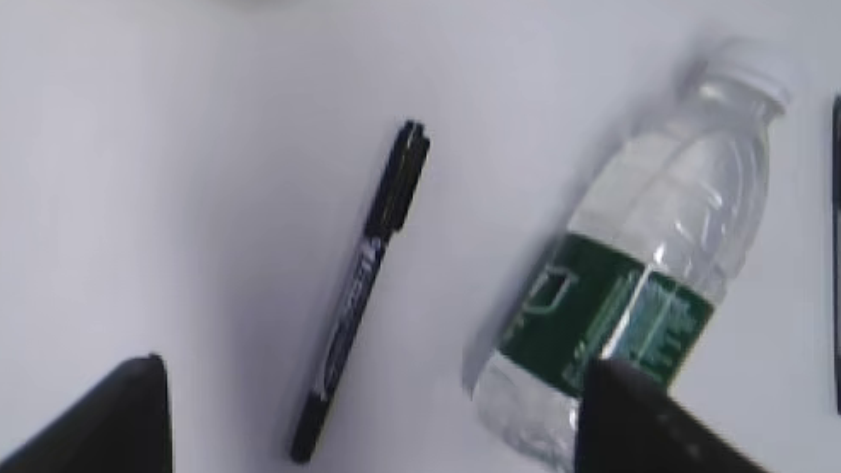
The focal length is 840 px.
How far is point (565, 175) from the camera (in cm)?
33.6
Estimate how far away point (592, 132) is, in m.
0.336
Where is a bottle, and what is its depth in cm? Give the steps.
Position in the image: (657, 236)
Edges: (522, 453), (777, 52)
Size in the image = √((777 - 522)² + (453 - 52)²) = 475 px
Real size ≈ 17.0 cm
Distance from the camera = focal length × real size / size in the image = 840 × 17.0 / 475 = 30.1 cm
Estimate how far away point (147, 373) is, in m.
0.110
